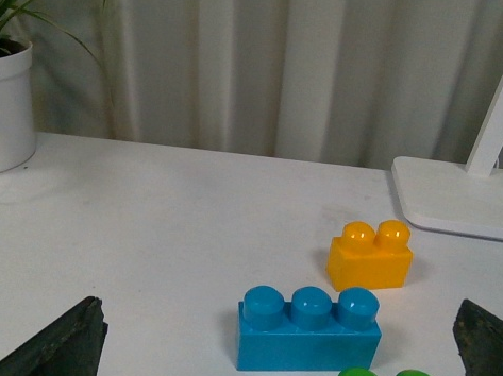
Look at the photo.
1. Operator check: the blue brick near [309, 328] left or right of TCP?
Right
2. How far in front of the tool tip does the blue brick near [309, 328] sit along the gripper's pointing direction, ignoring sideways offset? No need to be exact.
Around 0.13 metres
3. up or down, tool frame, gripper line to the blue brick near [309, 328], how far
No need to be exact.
Down 0.13 metres
